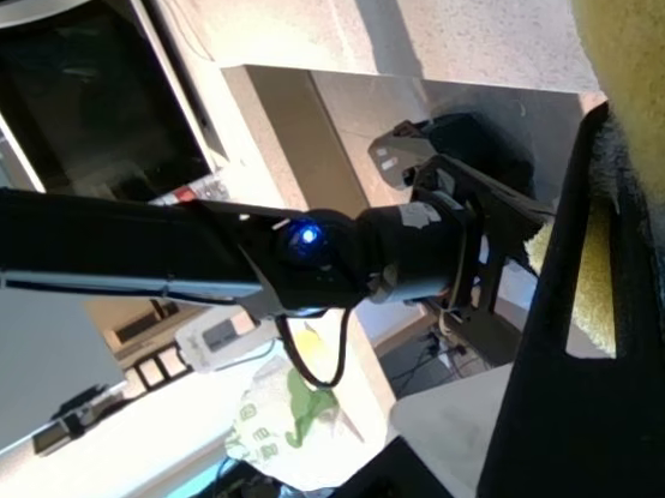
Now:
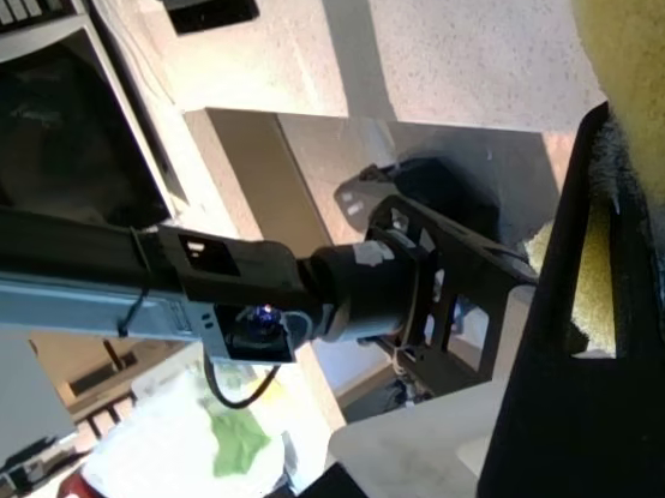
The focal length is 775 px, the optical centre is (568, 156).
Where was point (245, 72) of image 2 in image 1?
[284, 29]
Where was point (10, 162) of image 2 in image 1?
[52, 117]
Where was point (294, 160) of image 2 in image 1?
[328, 115]
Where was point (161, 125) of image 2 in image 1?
[200, 81]
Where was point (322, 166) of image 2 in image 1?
[356, 121]
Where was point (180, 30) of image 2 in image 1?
out of view
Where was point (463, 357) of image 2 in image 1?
[510, 318]
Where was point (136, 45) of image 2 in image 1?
[174, 0]
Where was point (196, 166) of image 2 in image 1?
[235, 121]
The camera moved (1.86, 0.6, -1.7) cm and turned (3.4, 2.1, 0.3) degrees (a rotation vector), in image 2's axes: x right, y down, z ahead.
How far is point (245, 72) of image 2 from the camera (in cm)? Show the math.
Match in image 1: (284, 29)
Lens distortion: small
With the camera's turn undone = (284, 29) rotated by (-3.4, -2.1, -0.3) degrees = (253, 76)
Parallax in x = 253 − 245 = 8 px, too small to triangulate
Estimated depth ≈ 86.4 cm
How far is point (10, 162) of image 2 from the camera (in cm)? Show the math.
Match in image 1: (52, 117)
Lens distortion: small
With the camera's turn undone = (52, 117) rotated by (-3.4, -2.1, -0.3) degrees = (10, 165)
Parallax in y = 165 − 162 = 3 px, too small to triangulate
Estimated depth ≈ 122.2 cm
